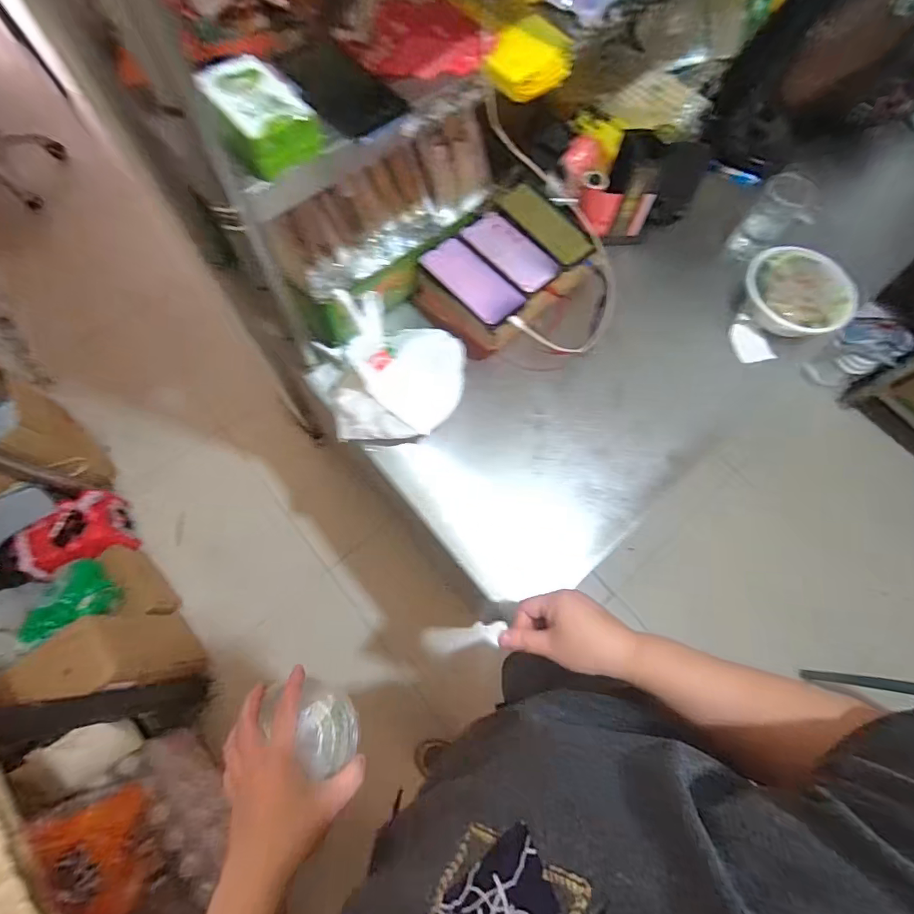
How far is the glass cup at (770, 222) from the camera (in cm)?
80.1
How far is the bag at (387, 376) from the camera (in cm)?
62.7
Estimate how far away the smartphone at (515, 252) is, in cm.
68.5
